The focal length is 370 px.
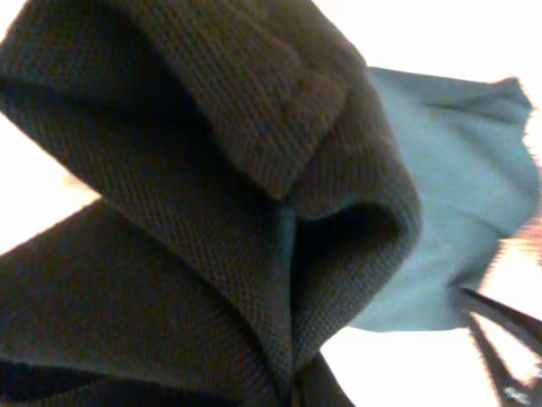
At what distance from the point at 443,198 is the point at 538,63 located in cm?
9.4

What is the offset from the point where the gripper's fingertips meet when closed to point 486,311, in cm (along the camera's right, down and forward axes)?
(12.9, 3.0, 12.1)

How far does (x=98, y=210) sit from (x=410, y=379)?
0.327 m

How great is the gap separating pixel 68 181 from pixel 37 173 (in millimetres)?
18

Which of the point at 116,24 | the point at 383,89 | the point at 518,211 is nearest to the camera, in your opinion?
the point at 116,24

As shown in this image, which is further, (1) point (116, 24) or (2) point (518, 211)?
(2) point (518, 211)

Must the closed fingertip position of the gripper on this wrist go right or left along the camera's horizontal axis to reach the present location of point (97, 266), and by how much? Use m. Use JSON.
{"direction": "left", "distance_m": 0.033}

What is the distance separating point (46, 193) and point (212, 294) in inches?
8.14

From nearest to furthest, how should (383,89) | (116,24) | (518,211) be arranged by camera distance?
(116,24)
(383,89)
(518,211)

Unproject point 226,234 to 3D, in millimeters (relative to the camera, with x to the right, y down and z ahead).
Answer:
(-9, 6, 70)

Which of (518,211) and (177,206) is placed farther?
(518,211)

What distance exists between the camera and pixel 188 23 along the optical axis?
0.206 ft

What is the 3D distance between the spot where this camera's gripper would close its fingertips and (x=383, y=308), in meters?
0.205

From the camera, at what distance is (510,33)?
20.5 centimetres

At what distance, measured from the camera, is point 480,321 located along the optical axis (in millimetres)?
224

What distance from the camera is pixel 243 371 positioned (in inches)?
2.45

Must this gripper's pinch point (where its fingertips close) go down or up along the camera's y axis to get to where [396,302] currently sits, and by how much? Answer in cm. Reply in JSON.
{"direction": "down", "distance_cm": 4.0}

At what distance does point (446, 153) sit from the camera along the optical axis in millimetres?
232

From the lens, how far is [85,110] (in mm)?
65

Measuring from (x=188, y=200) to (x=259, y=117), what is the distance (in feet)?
0.069

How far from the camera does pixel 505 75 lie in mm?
214

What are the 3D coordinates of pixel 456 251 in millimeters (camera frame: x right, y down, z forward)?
(133, 34, 263)

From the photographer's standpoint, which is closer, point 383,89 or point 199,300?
point 199,300

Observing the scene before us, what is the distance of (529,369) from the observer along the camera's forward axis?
0.188 m

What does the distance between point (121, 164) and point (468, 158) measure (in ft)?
0.752

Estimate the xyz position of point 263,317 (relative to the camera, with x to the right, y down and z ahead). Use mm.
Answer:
(-1, 21, 67)

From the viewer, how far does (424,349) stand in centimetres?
30.4
